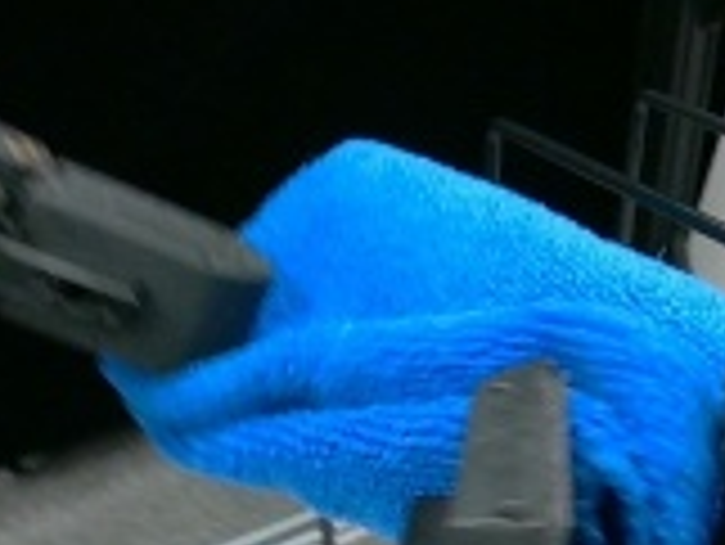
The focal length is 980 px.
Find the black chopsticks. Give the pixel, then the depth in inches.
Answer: I can't find the black chopsticks in this picture.
